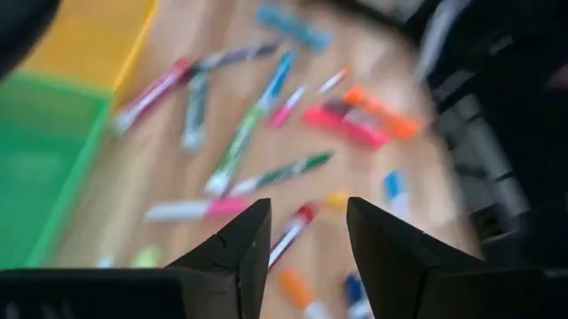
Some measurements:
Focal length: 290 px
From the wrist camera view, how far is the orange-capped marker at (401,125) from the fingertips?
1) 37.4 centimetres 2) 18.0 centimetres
1
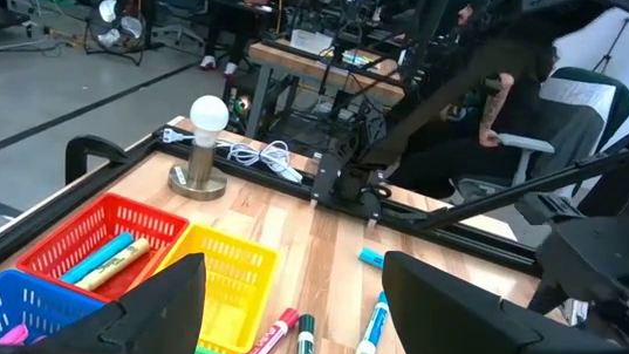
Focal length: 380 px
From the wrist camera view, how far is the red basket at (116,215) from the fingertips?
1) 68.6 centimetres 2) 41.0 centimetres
2
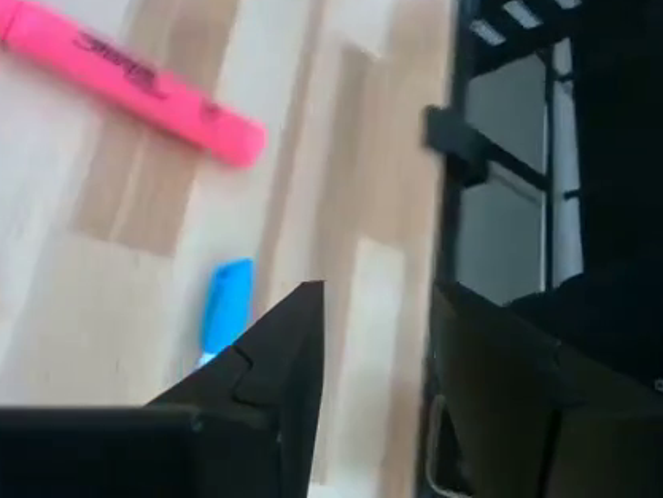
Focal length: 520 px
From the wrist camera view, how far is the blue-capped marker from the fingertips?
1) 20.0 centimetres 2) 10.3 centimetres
2
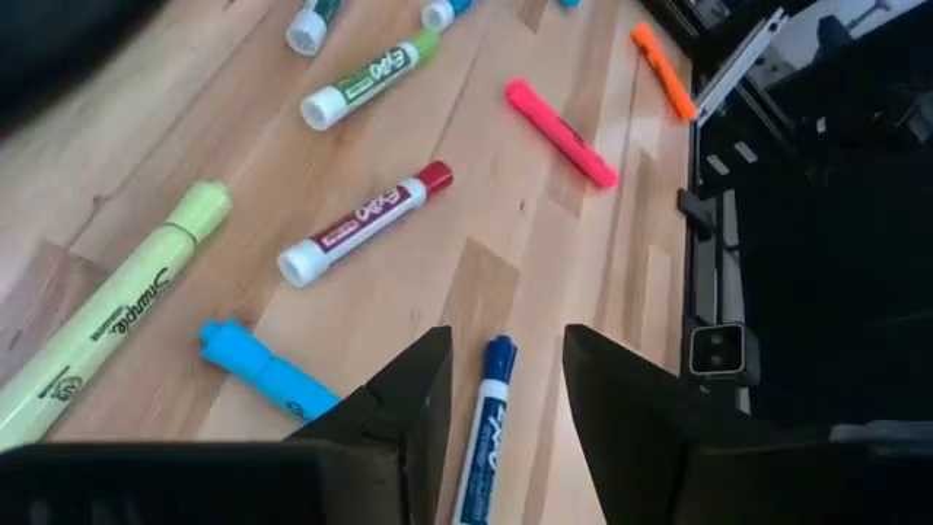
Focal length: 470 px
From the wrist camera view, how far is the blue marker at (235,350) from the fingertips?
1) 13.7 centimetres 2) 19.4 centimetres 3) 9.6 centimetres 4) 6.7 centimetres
1
